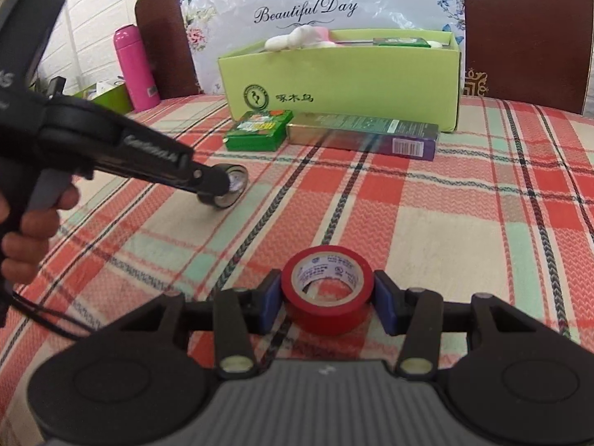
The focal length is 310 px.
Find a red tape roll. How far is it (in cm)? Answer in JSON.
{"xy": [319, 317], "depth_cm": 11.3}
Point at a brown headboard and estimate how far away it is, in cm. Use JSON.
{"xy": [529, 2], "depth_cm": 28.2}
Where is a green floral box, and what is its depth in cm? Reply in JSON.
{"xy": [394, 82], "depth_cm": 27.9}
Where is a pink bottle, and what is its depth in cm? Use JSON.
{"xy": [127, 40], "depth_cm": 45.2}
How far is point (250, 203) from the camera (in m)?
0.24
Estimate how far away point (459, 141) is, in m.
0.29
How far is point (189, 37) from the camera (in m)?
0.48
